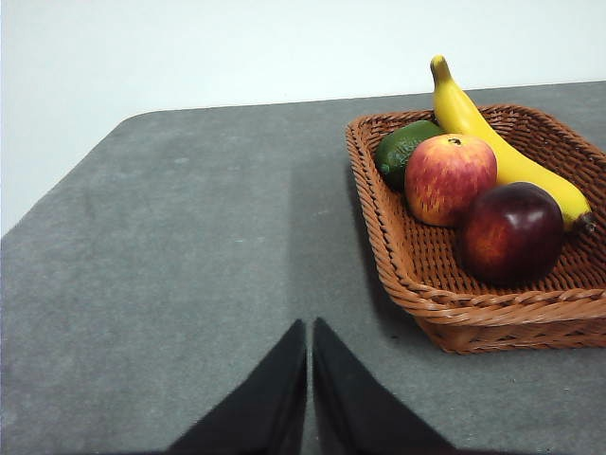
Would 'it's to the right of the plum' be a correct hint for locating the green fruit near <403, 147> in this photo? no
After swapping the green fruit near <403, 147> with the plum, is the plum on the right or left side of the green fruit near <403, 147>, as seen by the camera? left
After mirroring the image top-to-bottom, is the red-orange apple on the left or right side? right
